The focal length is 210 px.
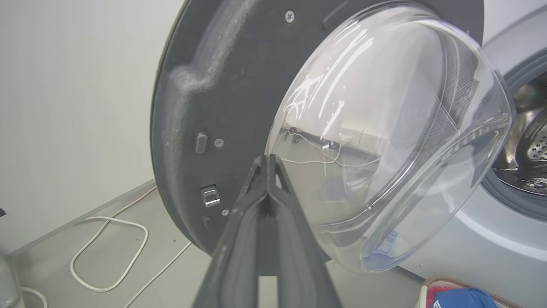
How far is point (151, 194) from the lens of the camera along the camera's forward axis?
88.6cm

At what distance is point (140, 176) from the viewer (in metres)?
0.763

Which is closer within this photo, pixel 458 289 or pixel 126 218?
pixel 458 289

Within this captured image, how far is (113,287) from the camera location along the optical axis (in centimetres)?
56.0

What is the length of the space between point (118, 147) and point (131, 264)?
14.23 inches

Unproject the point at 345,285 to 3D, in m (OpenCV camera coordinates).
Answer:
(0.197, 0.363, 0.584)

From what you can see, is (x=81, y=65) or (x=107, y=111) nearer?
(x=81, y=65)

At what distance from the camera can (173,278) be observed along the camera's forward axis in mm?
592

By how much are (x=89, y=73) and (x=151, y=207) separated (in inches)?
20.28

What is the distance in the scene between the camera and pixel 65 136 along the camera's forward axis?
548mm

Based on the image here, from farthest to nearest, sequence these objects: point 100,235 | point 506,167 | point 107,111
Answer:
point 100,235, point 107,111, point 506,167

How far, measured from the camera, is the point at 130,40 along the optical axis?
54.4 cm

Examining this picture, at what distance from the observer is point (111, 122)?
61.4 centimetres

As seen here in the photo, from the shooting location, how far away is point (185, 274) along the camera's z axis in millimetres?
602

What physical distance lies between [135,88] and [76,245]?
1.808 feet

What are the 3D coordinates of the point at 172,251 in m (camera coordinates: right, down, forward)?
(-0.318, 0.308, 0.660)

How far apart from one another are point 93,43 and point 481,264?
1.066 metres

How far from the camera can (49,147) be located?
1.738 ft

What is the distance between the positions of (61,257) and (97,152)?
348mm

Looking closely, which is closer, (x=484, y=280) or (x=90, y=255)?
(x=484, y=280)

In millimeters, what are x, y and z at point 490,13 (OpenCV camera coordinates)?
(341, -221, 305)

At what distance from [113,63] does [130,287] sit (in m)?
0.611

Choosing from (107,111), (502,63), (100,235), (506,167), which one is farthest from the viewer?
(100,235)
